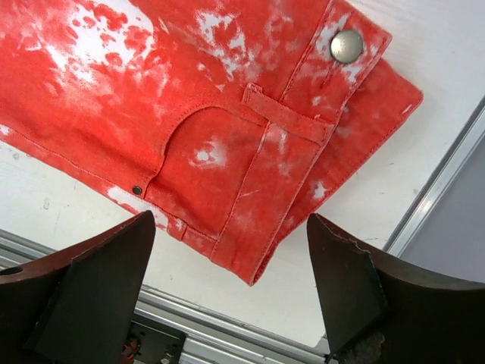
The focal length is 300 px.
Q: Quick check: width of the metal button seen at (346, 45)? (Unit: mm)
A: 18
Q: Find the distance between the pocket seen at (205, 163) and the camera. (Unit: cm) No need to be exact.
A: 22
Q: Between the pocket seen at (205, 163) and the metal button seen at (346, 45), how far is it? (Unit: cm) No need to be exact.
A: 12
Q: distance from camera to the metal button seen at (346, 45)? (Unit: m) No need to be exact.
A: 0.16
